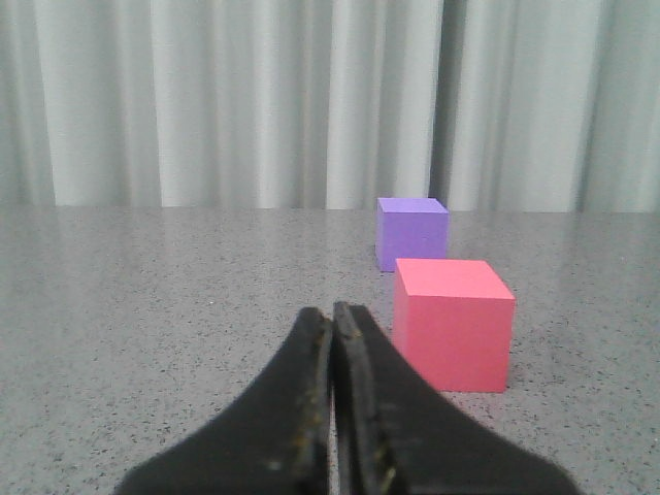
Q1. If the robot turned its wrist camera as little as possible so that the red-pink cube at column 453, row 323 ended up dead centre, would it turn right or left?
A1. right

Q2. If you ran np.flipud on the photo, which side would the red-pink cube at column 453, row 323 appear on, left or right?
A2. right

